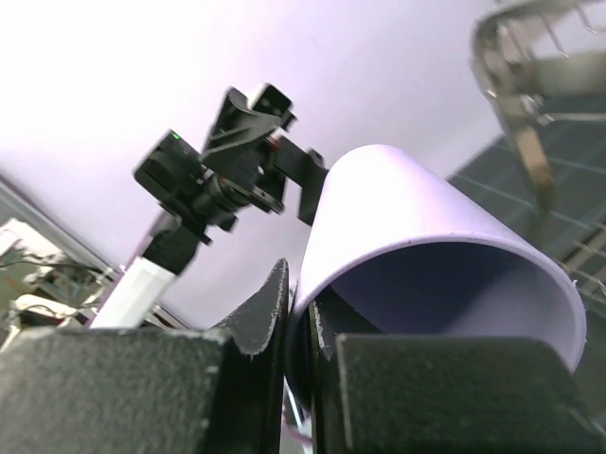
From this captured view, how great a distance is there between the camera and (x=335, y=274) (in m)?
0.095

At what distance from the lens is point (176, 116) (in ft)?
2.381

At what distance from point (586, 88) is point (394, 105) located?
0.616 meters

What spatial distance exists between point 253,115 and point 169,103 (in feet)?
1.513

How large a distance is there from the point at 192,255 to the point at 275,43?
47.6 centimetres

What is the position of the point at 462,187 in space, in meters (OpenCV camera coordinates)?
(0.344, -0.084, 0.802)

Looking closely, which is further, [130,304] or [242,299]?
[242,299]

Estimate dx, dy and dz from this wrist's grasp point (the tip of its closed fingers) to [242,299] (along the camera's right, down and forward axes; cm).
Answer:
(-14.6, 15.8, 74.9)

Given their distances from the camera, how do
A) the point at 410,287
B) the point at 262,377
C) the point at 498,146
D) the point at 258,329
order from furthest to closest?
1. the point at 498,146
2. the point at 410,287
3. the point at 258,329
4. the point at 262,377

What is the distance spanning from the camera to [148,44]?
0.673 m

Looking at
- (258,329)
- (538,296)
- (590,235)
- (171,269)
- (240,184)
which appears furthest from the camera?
(590,235)

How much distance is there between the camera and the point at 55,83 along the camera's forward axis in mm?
664

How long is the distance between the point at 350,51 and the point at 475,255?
2.318 feet

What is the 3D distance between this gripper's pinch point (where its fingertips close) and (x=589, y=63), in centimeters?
21.1

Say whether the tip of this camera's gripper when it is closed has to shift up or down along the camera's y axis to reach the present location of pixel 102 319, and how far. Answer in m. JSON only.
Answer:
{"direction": "down", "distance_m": 0.107}

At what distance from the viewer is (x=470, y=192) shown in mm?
776

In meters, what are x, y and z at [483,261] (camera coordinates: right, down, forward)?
(0.071, 0.014, 0.146)

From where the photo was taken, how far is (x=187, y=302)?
2.854ft

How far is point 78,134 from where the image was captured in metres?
0.699

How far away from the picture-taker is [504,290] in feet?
0.435

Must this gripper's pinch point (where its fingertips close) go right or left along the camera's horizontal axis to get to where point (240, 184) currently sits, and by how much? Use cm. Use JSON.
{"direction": "left", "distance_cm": 5.9}

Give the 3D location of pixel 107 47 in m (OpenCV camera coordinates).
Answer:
(-0.355, -0.323, 0.661)

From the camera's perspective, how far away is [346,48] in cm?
74.9

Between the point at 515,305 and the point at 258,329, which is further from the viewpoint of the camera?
the point at 515,305

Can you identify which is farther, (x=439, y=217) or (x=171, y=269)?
(x=171, y=269)

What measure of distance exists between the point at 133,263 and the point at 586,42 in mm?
892

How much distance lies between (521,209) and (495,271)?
1.983 feet
